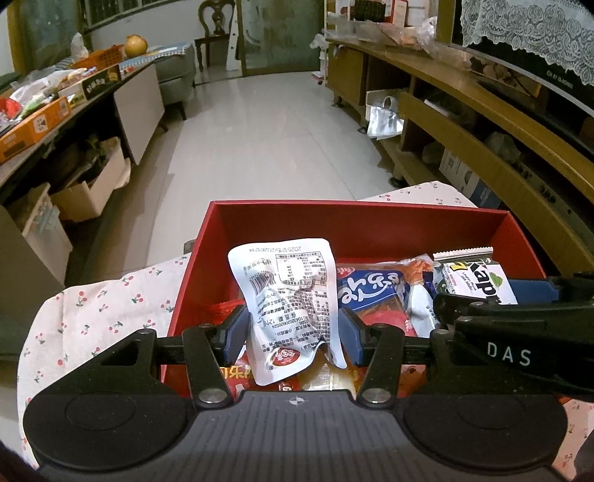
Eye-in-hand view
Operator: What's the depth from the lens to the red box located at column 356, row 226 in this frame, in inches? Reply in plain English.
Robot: The red box located at column 356, row 226 lies at roughly 9.3 inches from the camera.
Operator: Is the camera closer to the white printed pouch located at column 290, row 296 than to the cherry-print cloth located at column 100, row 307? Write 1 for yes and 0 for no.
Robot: 1
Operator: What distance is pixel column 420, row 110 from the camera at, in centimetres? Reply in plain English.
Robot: Pixel column 420, row 110 sits 55.3 centimetres from the camera.
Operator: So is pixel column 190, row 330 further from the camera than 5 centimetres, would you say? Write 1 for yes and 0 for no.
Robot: 1
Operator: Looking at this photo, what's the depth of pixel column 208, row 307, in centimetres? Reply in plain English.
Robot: Relative to the camera, pixel column 208, row 307 sits at a depth of 19.5 centimetres.
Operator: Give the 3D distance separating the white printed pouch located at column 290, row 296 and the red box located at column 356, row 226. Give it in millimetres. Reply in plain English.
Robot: The estimated distance from the red box located at column 356, row 226 to the white printed pouch located at column 290, row 296 is 112 millimetres.
